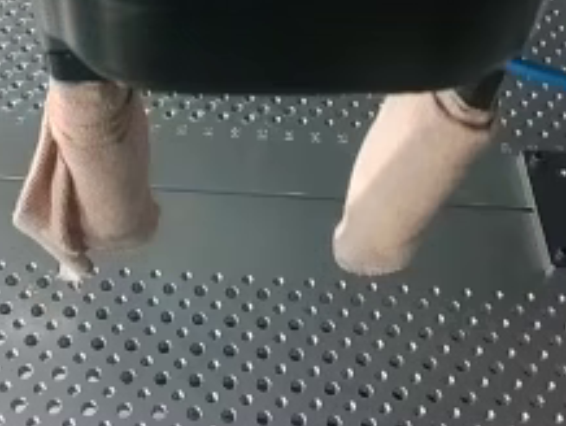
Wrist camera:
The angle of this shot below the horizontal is 54 degrees.
